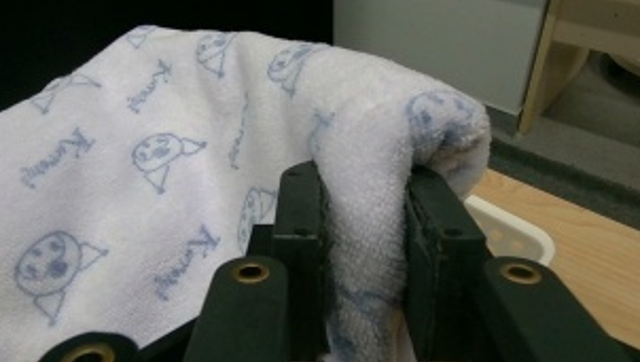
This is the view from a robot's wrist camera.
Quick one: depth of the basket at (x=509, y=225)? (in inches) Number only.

11.9

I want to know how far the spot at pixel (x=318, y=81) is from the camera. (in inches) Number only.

4.6

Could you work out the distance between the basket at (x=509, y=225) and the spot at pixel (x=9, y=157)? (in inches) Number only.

10.8

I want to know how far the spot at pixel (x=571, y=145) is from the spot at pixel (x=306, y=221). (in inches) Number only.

59.2

